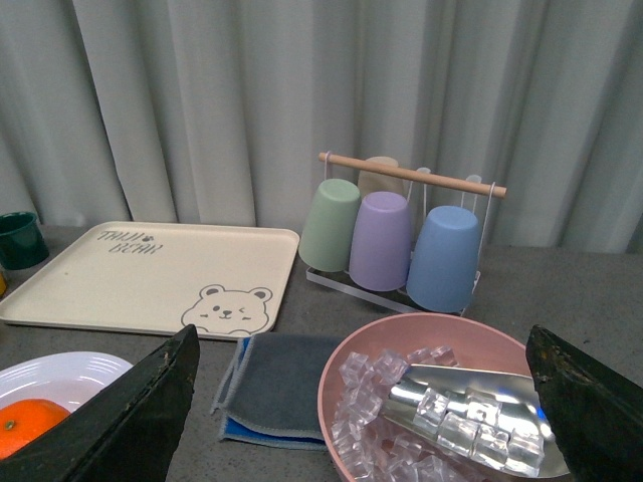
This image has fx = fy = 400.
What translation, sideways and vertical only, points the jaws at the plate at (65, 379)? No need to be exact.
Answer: Left: 279 mm, down: 262 mm.
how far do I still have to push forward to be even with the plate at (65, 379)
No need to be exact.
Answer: 215 mm.
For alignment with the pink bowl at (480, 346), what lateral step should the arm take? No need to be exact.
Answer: Right: 143 mm.
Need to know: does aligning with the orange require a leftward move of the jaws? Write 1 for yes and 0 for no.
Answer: 1
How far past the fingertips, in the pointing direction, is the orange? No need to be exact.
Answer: 144 mm.
